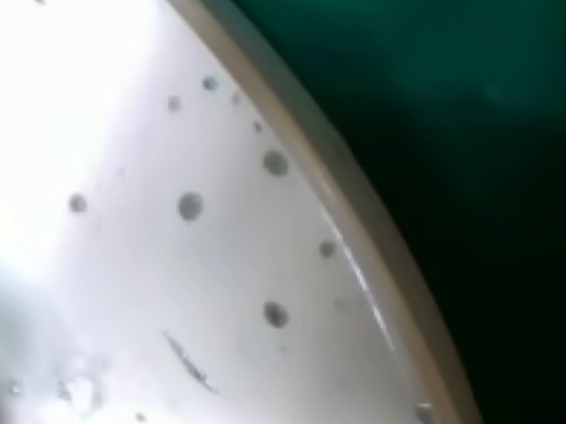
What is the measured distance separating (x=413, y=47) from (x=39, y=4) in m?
0.038

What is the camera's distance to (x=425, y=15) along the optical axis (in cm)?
8.3

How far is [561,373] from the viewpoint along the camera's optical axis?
3.42 inches

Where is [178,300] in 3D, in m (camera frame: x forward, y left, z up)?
(0.103, 0.010, -0.009)

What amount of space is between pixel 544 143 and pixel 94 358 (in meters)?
0.057

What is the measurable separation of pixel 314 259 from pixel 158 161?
1.9 centimetres

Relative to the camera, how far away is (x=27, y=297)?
0.373ft

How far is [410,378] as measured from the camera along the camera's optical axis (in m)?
0.091

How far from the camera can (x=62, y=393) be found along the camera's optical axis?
0.116 m

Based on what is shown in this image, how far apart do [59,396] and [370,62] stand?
5.6cm

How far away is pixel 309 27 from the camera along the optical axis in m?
0.090

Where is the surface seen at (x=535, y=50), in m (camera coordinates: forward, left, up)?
(0.080, -0.022, 0.014)

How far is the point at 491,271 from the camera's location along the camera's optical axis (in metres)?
0.087

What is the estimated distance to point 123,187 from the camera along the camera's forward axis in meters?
0.102

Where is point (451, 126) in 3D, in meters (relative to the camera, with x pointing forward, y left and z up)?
(0.085, -0.015, 0.008)

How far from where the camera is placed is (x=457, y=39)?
0.271 feet
